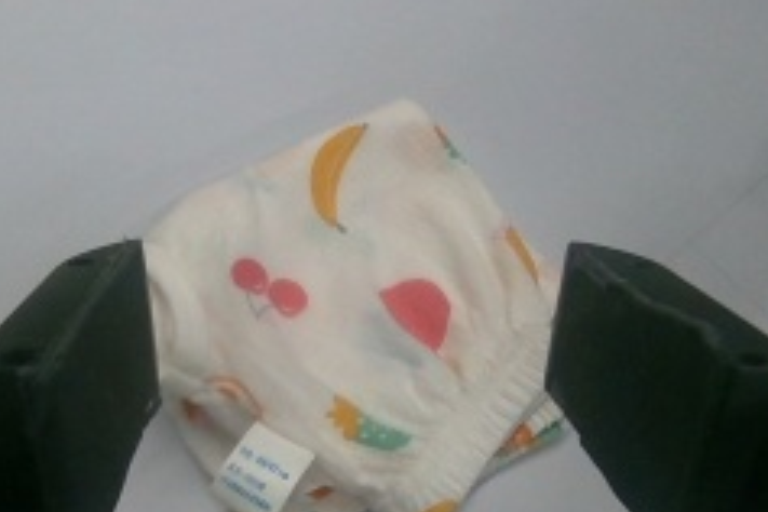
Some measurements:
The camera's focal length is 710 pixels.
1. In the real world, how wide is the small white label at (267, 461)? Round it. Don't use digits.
two centimetres
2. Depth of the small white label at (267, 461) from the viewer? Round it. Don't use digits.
twenty centimetres
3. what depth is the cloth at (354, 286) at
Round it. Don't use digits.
twenty-six centimetres
